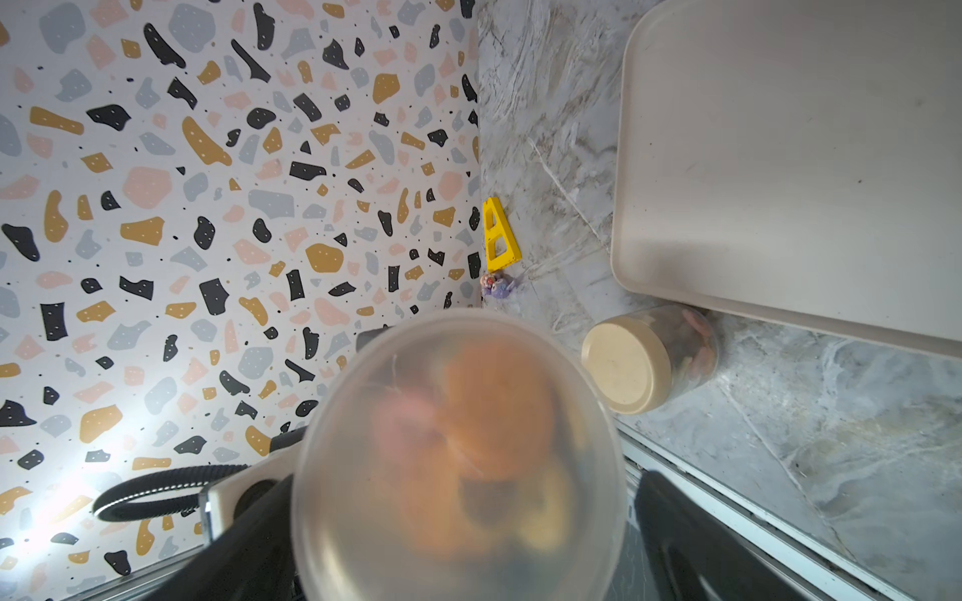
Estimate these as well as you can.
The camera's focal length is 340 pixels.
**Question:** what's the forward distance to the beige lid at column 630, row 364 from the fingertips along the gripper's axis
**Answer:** roughly 177mm

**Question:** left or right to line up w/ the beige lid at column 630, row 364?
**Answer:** right

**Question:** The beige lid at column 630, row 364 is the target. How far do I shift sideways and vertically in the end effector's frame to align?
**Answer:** 135mm right and 92mm down

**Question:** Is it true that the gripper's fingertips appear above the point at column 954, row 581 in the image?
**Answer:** yes

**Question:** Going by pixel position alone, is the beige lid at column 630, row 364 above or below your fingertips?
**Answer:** above

